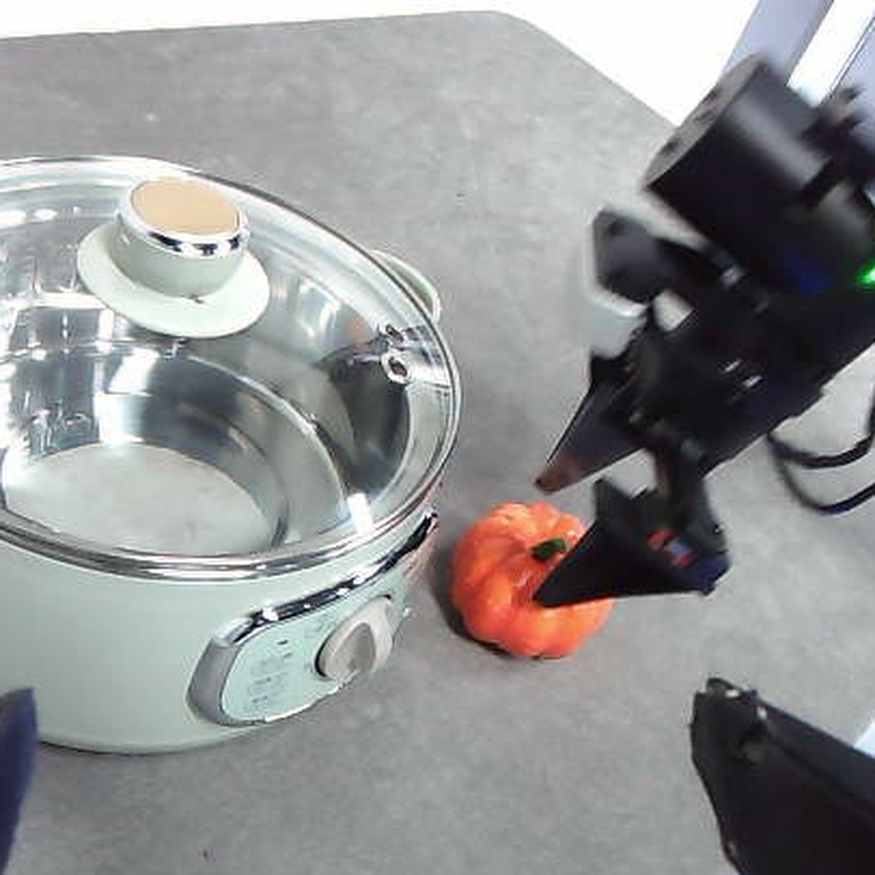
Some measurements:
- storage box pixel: not in frame
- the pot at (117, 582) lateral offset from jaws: 8cm to the left
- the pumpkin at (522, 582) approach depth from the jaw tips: 32cm
